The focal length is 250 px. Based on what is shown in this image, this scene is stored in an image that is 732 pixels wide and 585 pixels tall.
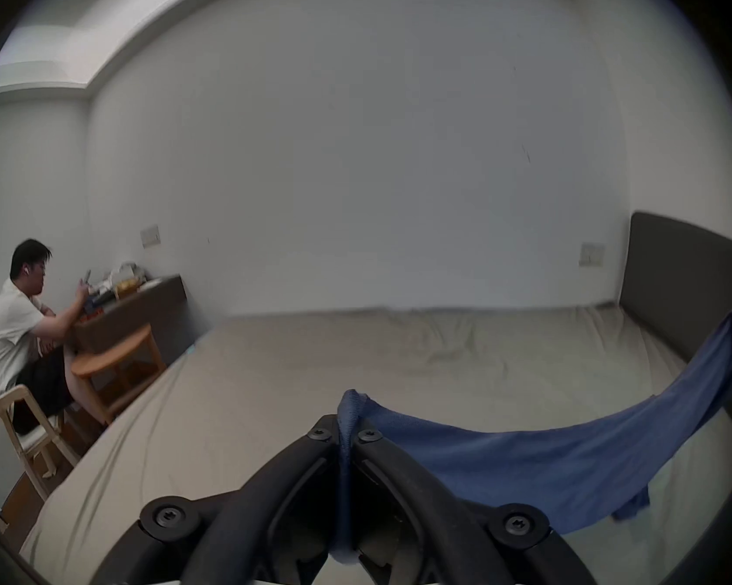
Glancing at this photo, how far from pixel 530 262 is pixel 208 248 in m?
1.415

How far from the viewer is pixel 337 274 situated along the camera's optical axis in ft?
3.229

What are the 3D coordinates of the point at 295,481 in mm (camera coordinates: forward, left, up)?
(57, 20, -55)

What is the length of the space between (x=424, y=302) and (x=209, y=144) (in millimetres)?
1152

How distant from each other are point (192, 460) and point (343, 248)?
838mm

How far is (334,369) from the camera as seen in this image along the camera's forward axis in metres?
0.672

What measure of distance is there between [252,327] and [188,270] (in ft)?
1.651

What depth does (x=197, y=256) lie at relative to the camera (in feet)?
3.293

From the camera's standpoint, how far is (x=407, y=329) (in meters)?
0.854

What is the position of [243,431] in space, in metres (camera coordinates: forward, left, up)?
(0.454, 0.273, -0.313)

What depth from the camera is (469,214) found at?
33.82 inches

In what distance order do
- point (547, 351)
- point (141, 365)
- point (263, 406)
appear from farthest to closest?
point (141, 365)
point (547, 351)
point (263, 406)

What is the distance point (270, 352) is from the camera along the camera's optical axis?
30.37 inches

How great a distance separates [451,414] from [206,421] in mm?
585

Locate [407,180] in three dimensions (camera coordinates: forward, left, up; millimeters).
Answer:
(837, -153, 406)

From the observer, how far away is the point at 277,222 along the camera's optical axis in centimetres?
92.5

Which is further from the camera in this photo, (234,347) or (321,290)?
(321,290)

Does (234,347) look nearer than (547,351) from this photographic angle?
No

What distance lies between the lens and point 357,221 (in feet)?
2.972

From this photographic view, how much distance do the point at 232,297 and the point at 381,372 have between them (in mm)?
822

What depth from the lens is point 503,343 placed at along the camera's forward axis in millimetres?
723

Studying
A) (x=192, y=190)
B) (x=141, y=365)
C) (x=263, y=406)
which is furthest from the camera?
(x=192, y=190)
